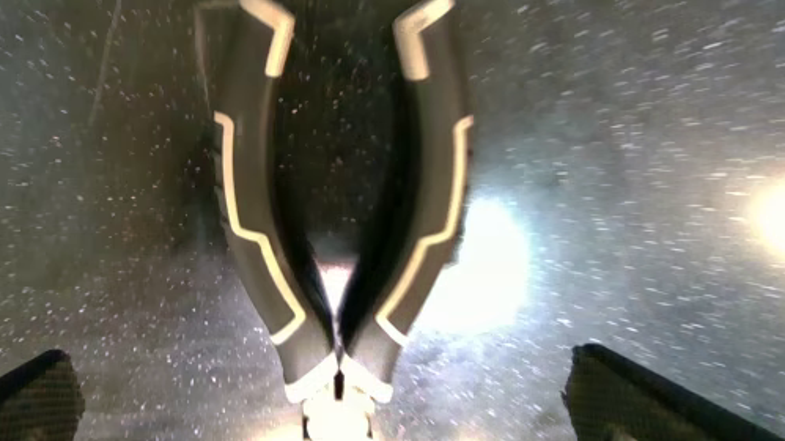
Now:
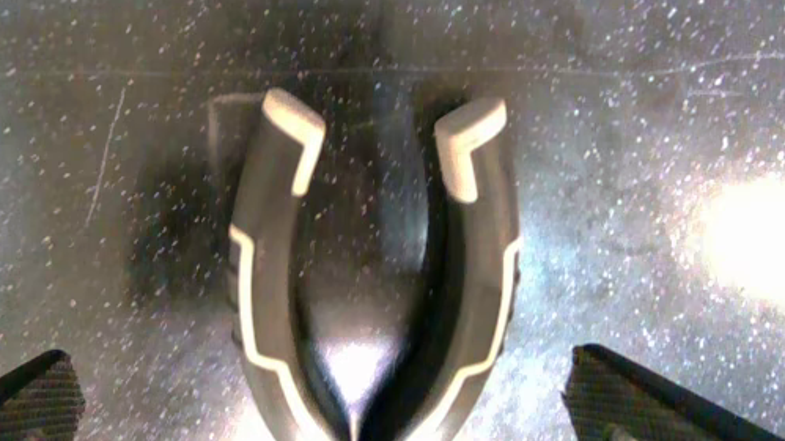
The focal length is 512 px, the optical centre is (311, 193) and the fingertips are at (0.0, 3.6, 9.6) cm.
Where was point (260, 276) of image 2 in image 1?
[240, 152]
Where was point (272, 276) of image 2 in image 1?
[252, 153]
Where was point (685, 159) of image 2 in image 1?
[625, 51]
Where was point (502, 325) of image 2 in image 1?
[457, 196]
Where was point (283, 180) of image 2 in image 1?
[258, 64]
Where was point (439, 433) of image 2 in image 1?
[406, 303]
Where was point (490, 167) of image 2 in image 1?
[440, 49]
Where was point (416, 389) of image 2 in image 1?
[384, 265]
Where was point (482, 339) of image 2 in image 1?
[439, 208]
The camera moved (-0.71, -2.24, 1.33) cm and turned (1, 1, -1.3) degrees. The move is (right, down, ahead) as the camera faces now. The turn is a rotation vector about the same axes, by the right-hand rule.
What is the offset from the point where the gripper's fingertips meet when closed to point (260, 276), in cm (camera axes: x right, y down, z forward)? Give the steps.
In image 1: (240, 152)
Lens distortion: small
Corrected for the turn = (240, 152) rotated by (-1, -1, 1.3) degrees = (232, 159)
Disparity in y = 159 - 276 = -117 px
Pixels from centre = 159 - 193 = -34 px
Depth = (focal length × move down - pixels from centre × move ahead) / disparity = (512 × (-2.24) - (-34) × 1.33) / (-117) = (-1146.88 - (-45.22)) / (-117) = -1101.66 / (-117) = 9.4 cm
Right of the camera = (x - centre x) × depth / focal length = (260 - 311) × 9.4 / 512 = -0.9 cm
Down from the camera = (y - centre y) × depth / focal length = (276 - 193) × 9.4 / 512 = 1.5 cm
From the fingertips = (right, down, depth) - fingertips = (-0.9, 1.5, 9.4) - (0.0, 3.6, 9.6) = (-0.9, -2.1, -0.2) cm
If I closed now, would that point be between the fingertips? no
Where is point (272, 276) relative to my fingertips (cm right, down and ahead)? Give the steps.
In image 1: (252, 153)
Lens distortion: small
Corrected for the turn = (252, 153) rotated by (-1, -1, 1.3) degrees = (244, 160)
Disparity in y = 160 - 276 = -116 px
Pixels from centre = 160 - 193 = -33 px
Depth = (focal length × move down - pixels from centre × move ahead) / disparity = (512 × (-2.24) - (-33) × 1.33) / (-116) = (-1146.88 - (-43.89)) / (-116) = -1102.99 / (-116) = 9.5 cm
Right of the camera = (x - centre x) × depth / focal length = (272 - 311) × 9.5 / 512 = -0.7 cm
Down from the camera = (y - centre y) × depth / focal length = (276 - 193) × 9.5 / 512 = 1.5 cm
From the fingertips = (right, down, depth) - fingertips = (-0.7, 1.5, 9.5) - (0.0, 3.6, 9.6) = (-0.7, -2.1, -0.1) cm
If I closed now, would that point be between the fingertips? no
